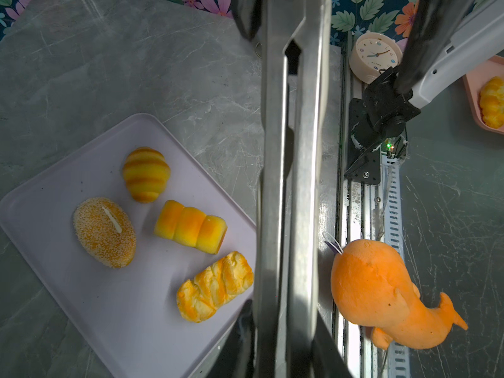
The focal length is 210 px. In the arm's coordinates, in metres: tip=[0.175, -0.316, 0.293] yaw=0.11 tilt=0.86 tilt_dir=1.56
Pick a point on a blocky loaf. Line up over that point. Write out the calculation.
Blocky loaf: pixel (190, 226)
Going straight down, the gripper lands at: (278, 313)
Offset right in the image ~ -0.097 m
Offset up in the image ~ 0.081 m
Image right, in the arm's axes = (cos(yaw), sin(yaw)) = (cos(0.11), sin(0.11)) = (0.994, 0.110)
Image up, in the arm's axes = (-sin(yaw), cos(yaw)) = (-0.110, 0.994)
Move = offset right * image right + offset up * image up = -0.097 * (0.994, 0.110) + 0.081 * (-0.110, 0.994) = (-0.105, 0.070) m
Goal = tip + move = (0.175, -0.316) + (-0.105, 0.070) = (0.070, -0.246) m
Length of the move = sqrt((-0.105)**2 + 0.070**2) = 0.126 m
Lined up already (within 0.02 m)? 0.126 >= 0.02, so no
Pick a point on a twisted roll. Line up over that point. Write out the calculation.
Twisted roll: pixel (214, 286)
Going straight down, the gripper lands at: (278, 313)
Offset right in the image ~ -0.062 m
Offset up in the image ~ 0.008 m
Image right, in the arm's axes = (cos(yaw), sin(yaw)) = (cos(0.11), sin(0.11)) = (0.994, 0.110)
Image up, in the arm's axes = (-sin(yaw), cos(yaw)) = (-0.110, 0.994)
Move = offset right * image right + offset up * image up = -0.062 * (0.994, 0.110) + 0.008 * (-0.110, 0.994) = (-0.063, 0.001) m
Goal = tip + move = (0.175, -0.316) + (-0.063, 0.001) = (0.112, -0.315) m
Length of the move = sqrt((-0.063)**2 + 0.001**2) = 0.063 m
Lined up already (within 0.02 m)? 0.063 >= 0.02, so no
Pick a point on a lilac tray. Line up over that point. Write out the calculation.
Lilac tray: pixel (55, 202)
Going straight down, the gripper lands at: (278, 313)
Offset right in the image ~ -0.327 m
Offset up in the image ~ 0.128 m
Image right, in the arm's axes = (cos(yaw), sin(yaw)) = (cos(0.11), sin(0.11)) = (0.994, 0.110)
Image up, in the arm's axes = (-sin(yaw), cos(yaw)) = (-0.110, 0.994)
Move = offset right * image right + offset up * image up = -0.327 * (0.994, 0.110) + 0.128 * (-0.110, 0.994) = (-0.339, 0.091) m
Goal = tip + move = (0.175, -0.316) + (-0.339, 0.091) = (-0.164, -0.225) m
Length of the move = sqrt((-0.339)**2 + 0.091**2) = 0.351 m
Lined up already (within 0.02 m)? 0.351 >= 0.02, so no
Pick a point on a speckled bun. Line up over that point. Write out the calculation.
Speckled bun: pixel (104, 231)
Going straight down, the gripper lands at: (278, 313)
Offset right in the image ~ -0.216 m
Offset up in the image ~ 0.076 m
Image right, in the arm's axes = (cos(yaw), sin(yaw)) = (cos(0.11), sin(0.11)) = (0.994, 0.110)
Image up, in the arm's axes = (-sin(yaw), cos(yaw)) = (-0.110, 0.994)
Move = offset right * image right + offset up * image up = -0.216 * (0.994, 0.110) + 0.076 * (-0.110, 0.994) = (-0.223, 0.052) m
Goal = tip + move = (0.175, -0.316) + (-0.223, 0.052) = (-0.048, -0.264) m
Length of the move = sqrt((-0.223)**2 + 0.052**2) = 0.229 m
Lined up already (within 0.02 m)? 0.229 >= 0.02, so no
